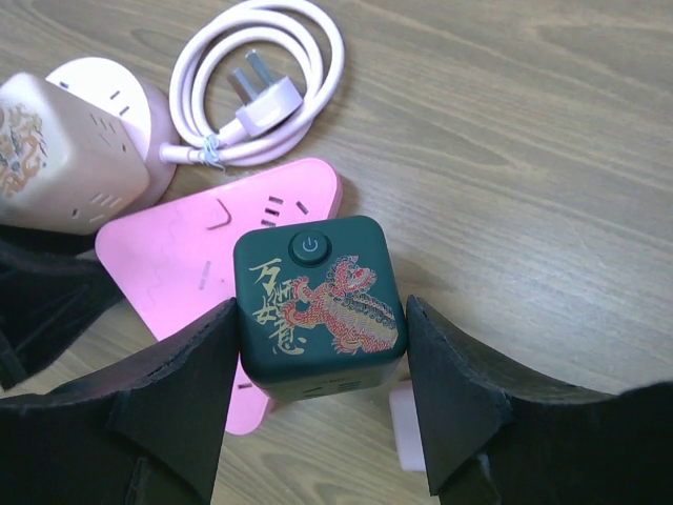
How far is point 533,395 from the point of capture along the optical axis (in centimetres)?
6.4

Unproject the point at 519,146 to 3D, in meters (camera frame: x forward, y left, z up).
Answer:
(0.217, -0.095, 0.057)

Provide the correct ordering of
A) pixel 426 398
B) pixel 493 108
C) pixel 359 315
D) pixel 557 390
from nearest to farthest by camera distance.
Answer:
pixel 557 390
pixel 426 398
pixel 359 315
pixel 493 108

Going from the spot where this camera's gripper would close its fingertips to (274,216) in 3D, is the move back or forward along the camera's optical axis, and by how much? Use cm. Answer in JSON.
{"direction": "forward", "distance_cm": 6.2}

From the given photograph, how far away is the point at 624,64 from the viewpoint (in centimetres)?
20.7

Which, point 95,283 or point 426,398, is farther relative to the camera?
point 95,283

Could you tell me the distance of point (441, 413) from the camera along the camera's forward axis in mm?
100

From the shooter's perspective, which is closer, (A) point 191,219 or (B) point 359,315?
(B) point 359,315

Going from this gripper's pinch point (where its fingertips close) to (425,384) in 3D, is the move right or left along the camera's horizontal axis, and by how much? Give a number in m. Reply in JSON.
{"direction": "right", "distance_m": 0.030}

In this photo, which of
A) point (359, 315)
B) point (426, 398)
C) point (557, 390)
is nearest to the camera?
point (557, 390)

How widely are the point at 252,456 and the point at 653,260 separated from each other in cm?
23.9

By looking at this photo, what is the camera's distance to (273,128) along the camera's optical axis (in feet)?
0.798

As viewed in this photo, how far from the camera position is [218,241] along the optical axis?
217 millimetres

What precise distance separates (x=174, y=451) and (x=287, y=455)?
0.167 m

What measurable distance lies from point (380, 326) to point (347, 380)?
2.6cm

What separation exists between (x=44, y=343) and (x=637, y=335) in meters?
0.294

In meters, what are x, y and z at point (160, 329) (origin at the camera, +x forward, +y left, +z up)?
(0.222, 0.095, -0.040)

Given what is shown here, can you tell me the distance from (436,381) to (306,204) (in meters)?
0.125

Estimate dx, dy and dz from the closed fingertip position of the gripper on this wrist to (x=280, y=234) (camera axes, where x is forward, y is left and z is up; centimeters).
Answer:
(0.2, 1.6, 2.7)

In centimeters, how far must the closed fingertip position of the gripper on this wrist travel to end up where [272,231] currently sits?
3.4

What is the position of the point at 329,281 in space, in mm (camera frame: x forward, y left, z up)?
(144, 3, -9)

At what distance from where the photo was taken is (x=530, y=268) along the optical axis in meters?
0.213

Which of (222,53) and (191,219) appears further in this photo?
(222,53)

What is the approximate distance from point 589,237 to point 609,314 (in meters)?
0.039

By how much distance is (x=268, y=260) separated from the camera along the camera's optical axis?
14.7 cm

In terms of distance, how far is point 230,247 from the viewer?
0.216m

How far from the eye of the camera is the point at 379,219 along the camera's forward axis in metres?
0.234
